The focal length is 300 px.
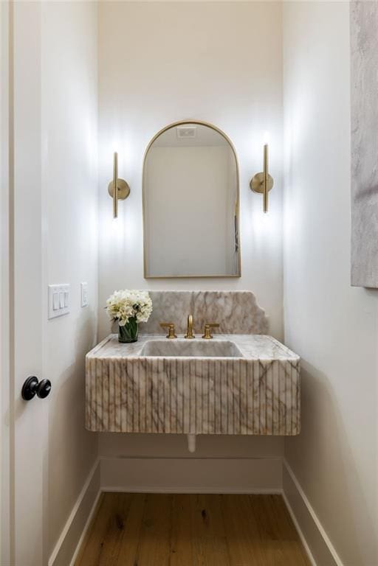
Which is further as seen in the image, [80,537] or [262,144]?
[262,144]

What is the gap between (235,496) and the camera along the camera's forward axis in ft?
5.28

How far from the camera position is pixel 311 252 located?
51.6 inches

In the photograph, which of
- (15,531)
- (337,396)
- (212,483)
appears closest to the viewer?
(15,531)

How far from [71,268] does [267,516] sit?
59.4 inches

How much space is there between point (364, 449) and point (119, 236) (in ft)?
4.74

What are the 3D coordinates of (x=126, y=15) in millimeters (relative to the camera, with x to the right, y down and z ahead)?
(-350, -1502, 1689)

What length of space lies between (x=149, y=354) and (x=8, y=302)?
35.6 inches

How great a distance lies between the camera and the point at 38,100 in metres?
0.87

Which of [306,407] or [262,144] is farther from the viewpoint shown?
[262,144]

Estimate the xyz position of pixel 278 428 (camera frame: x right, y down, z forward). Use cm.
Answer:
(34, 56, 116)

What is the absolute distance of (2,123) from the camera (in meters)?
0.69

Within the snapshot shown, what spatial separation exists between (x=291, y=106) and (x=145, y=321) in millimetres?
1343

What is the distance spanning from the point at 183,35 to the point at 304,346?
180cm

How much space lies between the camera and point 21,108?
0.77 metres

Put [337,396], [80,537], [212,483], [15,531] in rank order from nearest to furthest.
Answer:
[15,531] → [337,396] → [80,537] → [212,483]

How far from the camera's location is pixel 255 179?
167 cm

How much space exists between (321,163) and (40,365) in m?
1.25

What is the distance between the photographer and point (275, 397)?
1.16 m

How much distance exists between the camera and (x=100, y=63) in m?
1.69

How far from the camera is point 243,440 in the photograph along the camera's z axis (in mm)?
1656

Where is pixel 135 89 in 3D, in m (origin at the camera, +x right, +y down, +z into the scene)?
(-0.30, -1.09, 1.70)
